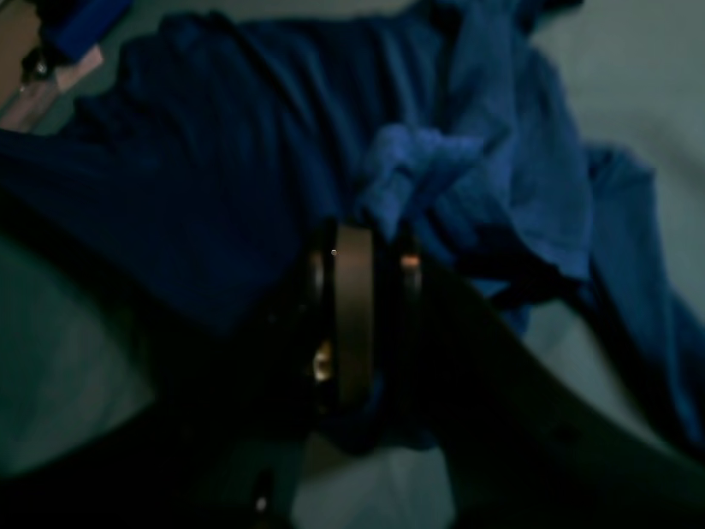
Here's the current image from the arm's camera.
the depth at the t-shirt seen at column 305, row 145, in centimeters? about 36.0 cm
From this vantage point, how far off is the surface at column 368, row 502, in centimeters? about 25.1 cm
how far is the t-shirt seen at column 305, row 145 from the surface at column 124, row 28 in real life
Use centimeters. about 39.8 cm
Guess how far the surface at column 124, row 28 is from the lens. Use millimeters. about 595 mm
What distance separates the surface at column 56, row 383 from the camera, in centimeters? about 37.6 cm
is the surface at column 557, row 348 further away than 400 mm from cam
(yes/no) no
